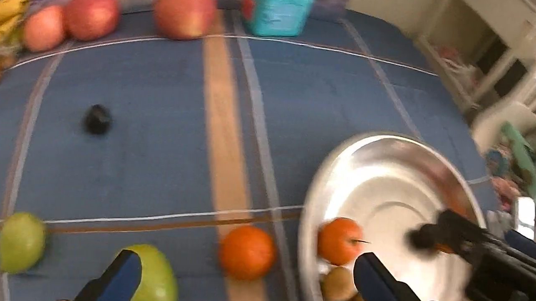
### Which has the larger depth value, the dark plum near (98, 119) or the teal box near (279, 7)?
The teal box

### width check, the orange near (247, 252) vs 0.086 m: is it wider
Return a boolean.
False

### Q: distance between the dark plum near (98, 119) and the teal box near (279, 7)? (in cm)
Around 24.2 cm

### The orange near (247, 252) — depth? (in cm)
Around 15.4 cm

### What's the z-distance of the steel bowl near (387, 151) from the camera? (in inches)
Around 8.6 in

